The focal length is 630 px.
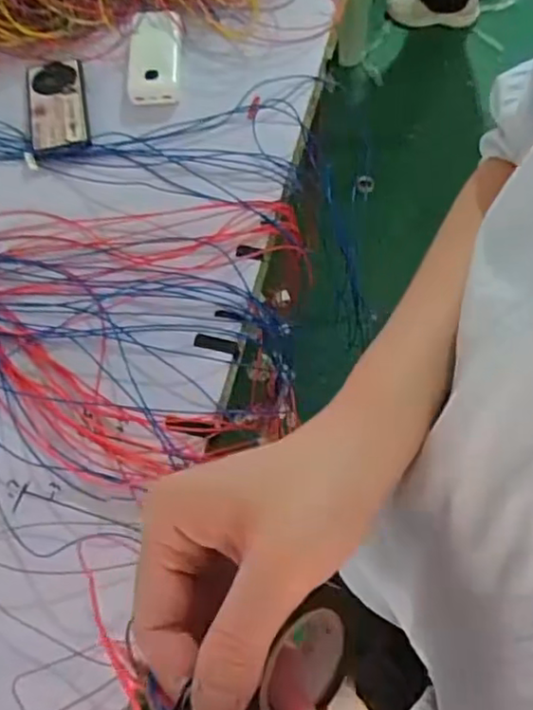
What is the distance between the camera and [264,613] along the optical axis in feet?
0.680

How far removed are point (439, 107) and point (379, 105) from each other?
18.4cm

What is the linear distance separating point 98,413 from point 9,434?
9.4 centimetres

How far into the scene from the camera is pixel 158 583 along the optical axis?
0.223 m

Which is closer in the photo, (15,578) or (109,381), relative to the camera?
(15,578)

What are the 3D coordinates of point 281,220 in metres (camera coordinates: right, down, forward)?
(0.017, -0.161, 0.754)

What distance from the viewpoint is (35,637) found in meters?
0.578

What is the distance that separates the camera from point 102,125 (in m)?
0.800

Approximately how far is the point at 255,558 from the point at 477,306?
12.5 cm

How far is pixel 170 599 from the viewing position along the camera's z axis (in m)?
0.223

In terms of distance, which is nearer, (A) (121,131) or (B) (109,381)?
(B) (109,381)

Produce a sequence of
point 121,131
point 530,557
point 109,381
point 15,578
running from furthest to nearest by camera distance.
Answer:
point 121,131 → point 109,381 → point 15,578 → point 530,557

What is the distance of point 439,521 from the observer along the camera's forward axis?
0.839 ft

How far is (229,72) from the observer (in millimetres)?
830

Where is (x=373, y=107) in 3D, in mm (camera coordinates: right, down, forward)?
(288, -669, 1709)

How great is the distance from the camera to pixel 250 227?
73.4 cm

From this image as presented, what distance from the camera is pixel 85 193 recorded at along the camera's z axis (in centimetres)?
77.3

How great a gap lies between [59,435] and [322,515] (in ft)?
1.602

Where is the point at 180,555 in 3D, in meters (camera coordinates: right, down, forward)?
(-0.031, 0.071, 0.226)

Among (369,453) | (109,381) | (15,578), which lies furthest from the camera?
(109,381)

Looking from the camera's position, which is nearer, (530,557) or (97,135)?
(530,557)

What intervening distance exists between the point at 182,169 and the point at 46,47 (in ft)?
0.900

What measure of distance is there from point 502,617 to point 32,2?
922 millimetres
